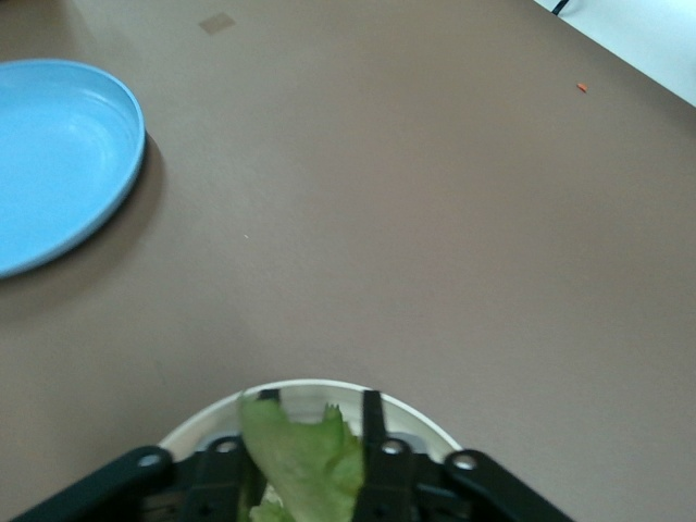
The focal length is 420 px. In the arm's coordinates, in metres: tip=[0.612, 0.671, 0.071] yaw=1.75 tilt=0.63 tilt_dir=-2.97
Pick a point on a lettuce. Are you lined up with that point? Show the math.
Lettuce: at (310, 462)
Going straight down, the gripper lands at: (323, 416)
Error right in the picture ≈ -0.002 m
Error up in the picture ≈ -0.019 m
Picture right, in the arm's axes = (cos(yaw), sin(yaw)) = (cos(1.75), sin(1.75)) = (-0.178, 0.984)
Picture up, in the arm's axes = (-sin(yaw), cos(yaw)) = (-0.984, -0.178)
Move = error right · picture right + error up · picture up = -0.002 · (-0.178, 0.984) + (-0.019) · (-0.984, -0.178) = (0.019, 0.001) m
Target = tip + move = (0.612, 0.671) + (0.019, 0.001) = (0.631, 0.672) m
Length of the move = √(0.019² + 0.001²) = 0.019 m
Lined up (within 0.02 m)? 0.019 < 0.02, so yes
